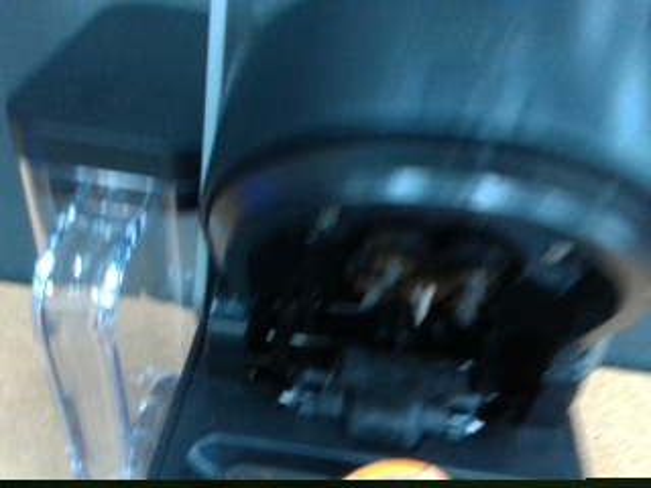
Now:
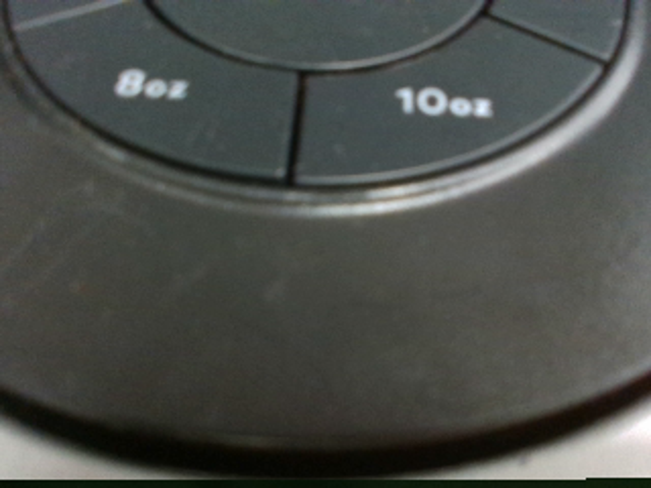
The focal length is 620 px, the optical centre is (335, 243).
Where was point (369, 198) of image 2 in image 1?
out of view
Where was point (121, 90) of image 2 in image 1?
out of view
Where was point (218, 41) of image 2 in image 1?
out of view
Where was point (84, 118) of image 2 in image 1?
out of view
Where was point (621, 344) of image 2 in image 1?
out of view
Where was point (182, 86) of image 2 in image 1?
out of view
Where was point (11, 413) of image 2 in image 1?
out of view
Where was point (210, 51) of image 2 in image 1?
out of view
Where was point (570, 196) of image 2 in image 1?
out of view
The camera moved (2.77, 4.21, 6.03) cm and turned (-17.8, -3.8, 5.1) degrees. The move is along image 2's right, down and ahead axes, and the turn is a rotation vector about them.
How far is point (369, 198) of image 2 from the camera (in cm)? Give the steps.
In image 1: out of view, so can't triangulate
Depth ≈ 5.1 cm
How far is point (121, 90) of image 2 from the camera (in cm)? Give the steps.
In image 1: out of view, so can't triangulate
Depth ≈ 5.6 cm
